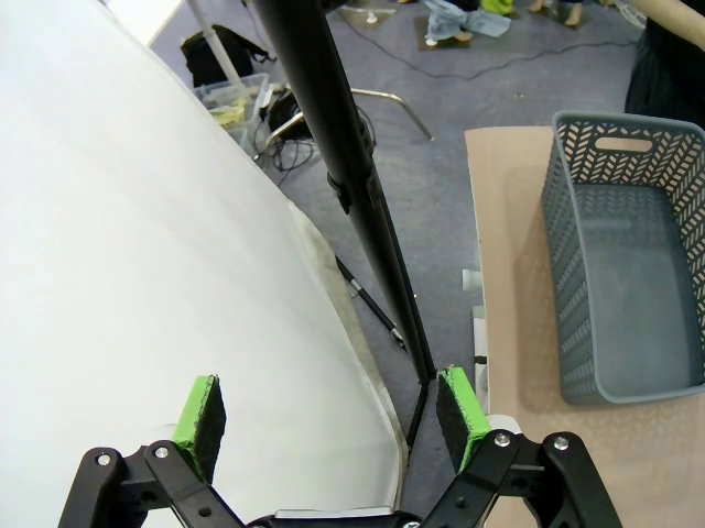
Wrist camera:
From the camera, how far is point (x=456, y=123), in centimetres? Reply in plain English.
162.6 centimetres.
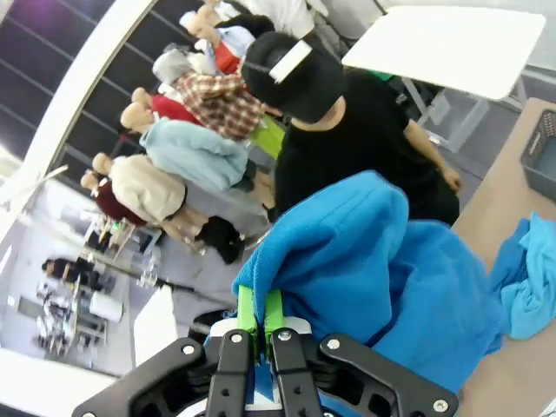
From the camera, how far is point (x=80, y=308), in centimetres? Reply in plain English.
440.9 centimetres.
